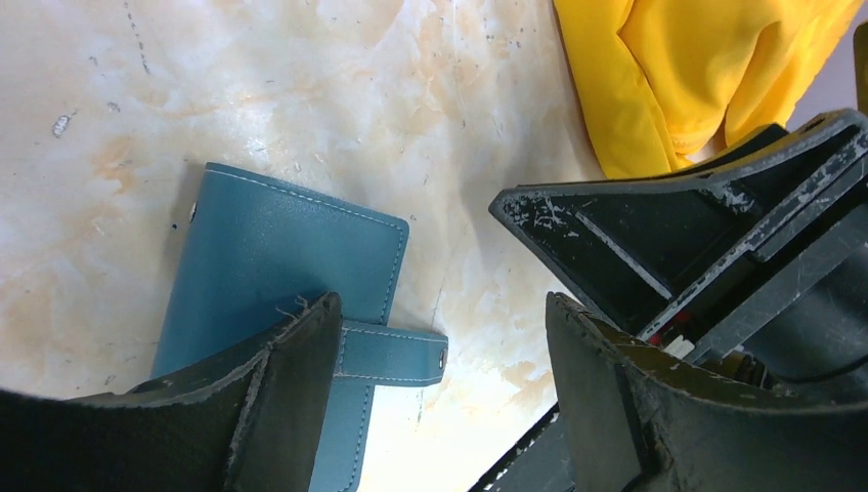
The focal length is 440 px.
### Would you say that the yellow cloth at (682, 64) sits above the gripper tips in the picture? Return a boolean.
True.

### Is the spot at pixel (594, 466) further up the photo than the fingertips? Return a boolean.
False.

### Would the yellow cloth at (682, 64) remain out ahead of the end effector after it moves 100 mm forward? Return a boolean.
true

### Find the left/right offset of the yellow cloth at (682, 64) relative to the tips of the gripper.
About 131 mm to the right.

